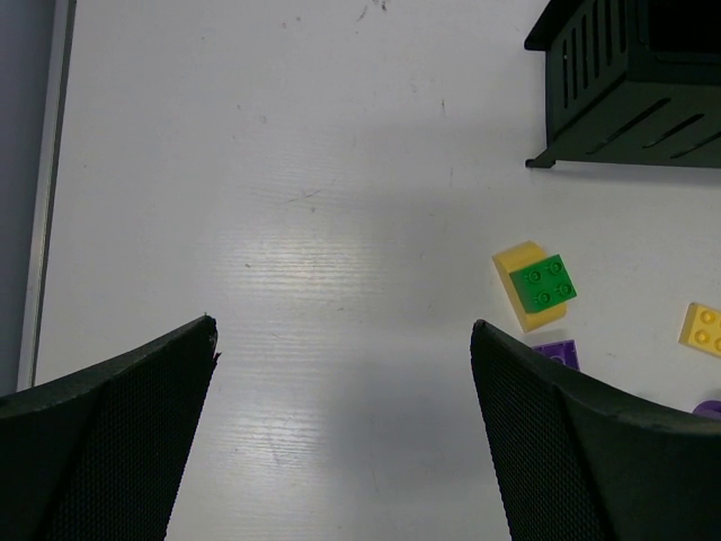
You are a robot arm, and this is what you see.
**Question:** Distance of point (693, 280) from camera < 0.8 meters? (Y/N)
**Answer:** Y

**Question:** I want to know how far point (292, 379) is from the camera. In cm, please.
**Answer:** 32.8 centimeters

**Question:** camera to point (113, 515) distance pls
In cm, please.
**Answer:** 8.9 centimeters

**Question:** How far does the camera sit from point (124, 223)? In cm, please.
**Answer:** 33.7 centimeters

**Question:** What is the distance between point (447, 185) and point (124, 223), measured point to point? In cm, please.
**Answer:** 25.2 centimeters

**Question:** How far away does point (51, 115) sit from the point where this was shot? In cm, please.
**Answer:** 35.1 centimeters

